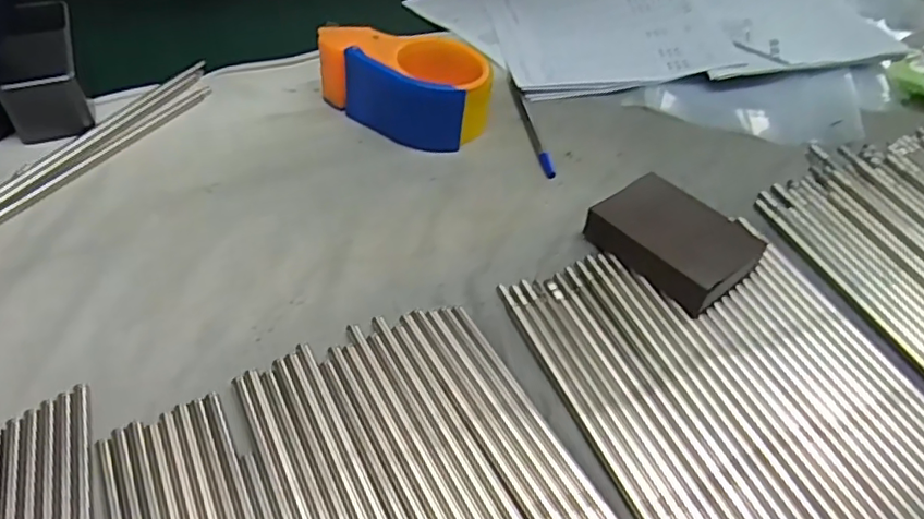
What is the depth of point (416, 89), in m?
0.48
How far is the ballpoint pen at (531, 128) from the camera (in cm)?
52.6
